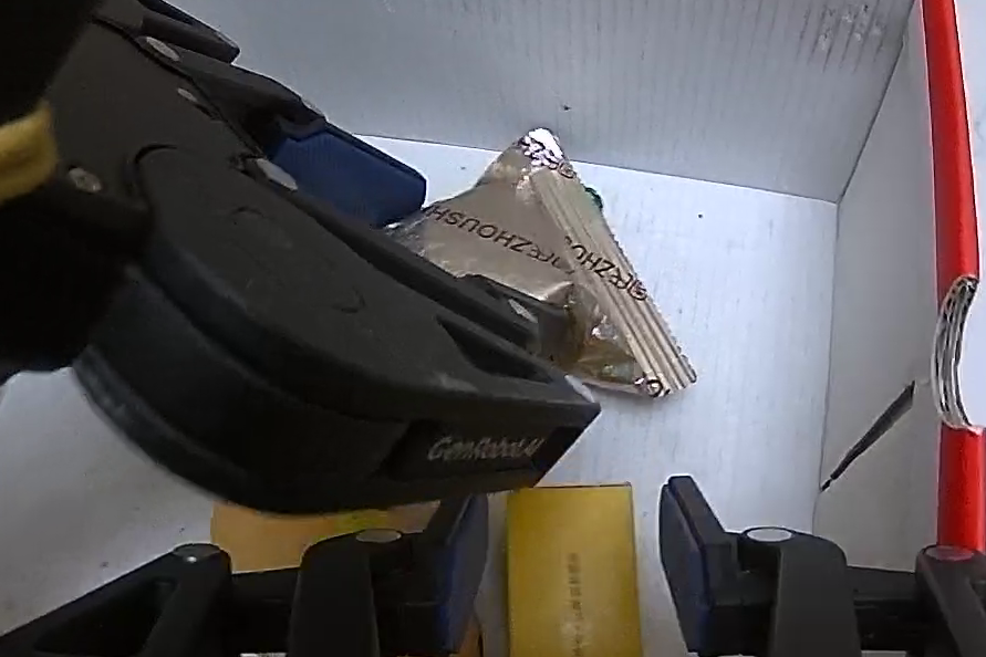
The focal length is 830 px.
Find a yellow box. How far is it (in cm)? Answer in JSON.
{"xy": [572, 542], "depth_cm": 19.0}
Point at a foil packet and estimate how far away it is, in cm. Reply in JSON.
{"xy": [529, 228], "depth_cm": 22.7}
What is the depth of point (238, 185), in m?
0.09
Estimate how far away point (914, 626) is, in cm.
8.4
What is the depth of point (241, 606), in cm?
8.4
